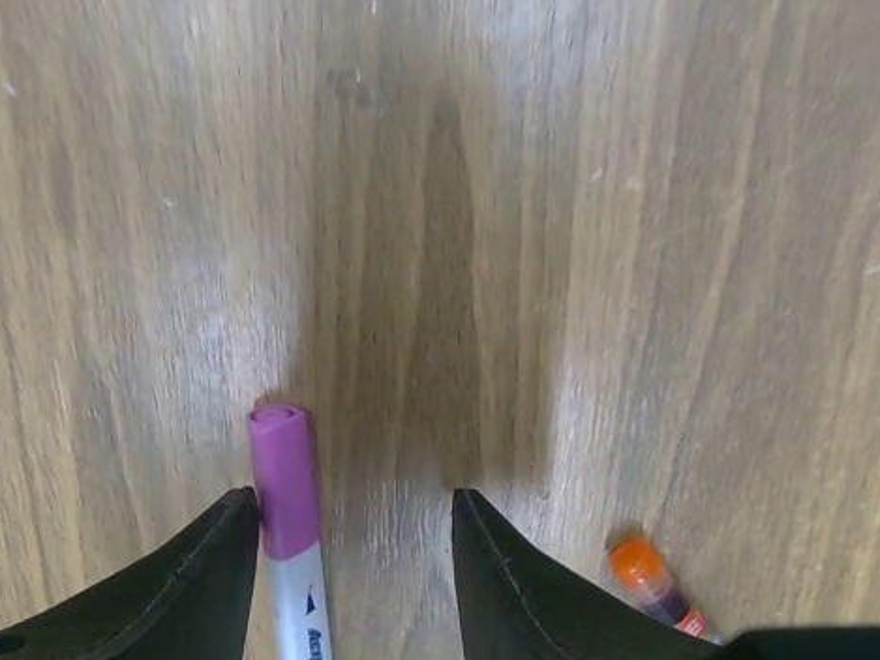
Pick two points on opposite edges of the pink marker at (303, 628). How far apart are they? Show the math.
Actual span ≈ 1.2 cm
Opposite edges: (275, 632), (327, 626)
Span in the image = √((327 − 275)² + (632 − 626)²) = 52 px
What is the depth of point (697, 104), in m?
0.13
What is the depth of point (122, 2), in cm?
12.8
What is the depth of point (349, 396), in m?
0.15
